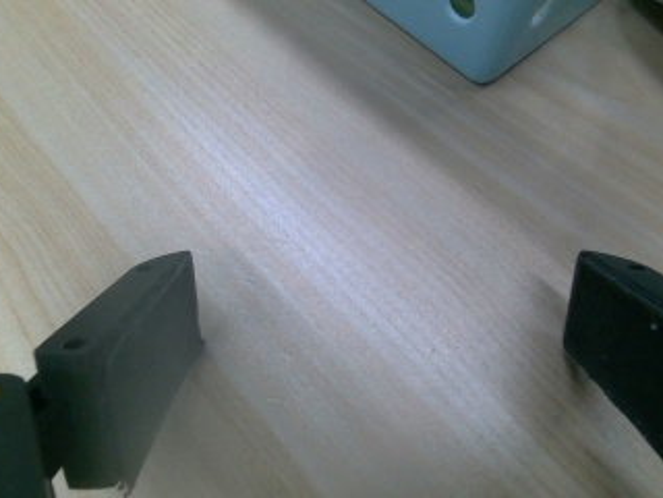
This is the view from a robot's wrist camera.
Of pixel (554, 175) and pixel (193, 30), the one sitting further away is pixel (193, 30).
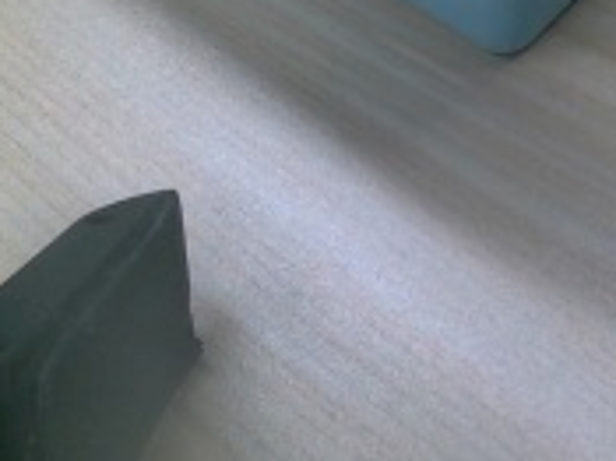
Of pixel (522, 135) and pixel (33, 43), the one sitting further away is pixel (33, 43).
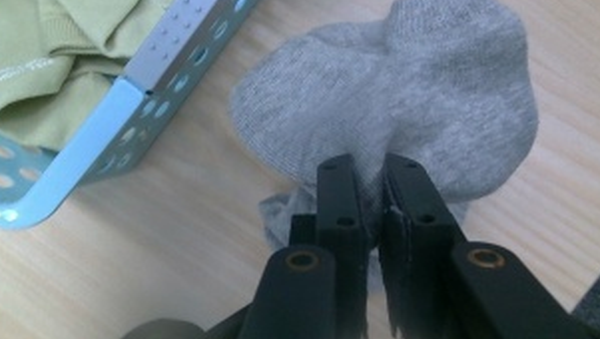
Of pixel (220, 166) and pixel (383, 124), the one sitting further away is pixel (220, 166).
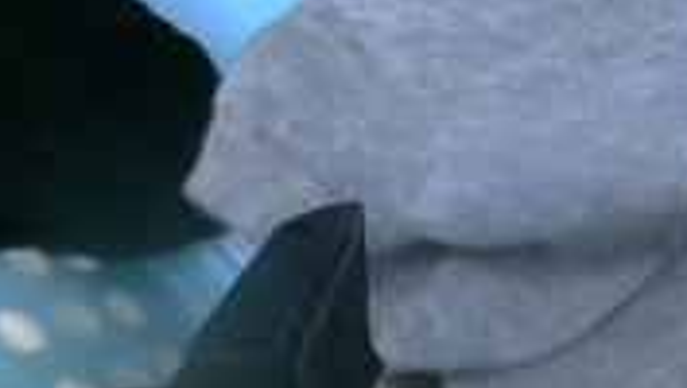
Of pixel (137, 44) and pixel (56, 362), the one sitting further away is pixel (137, 44).
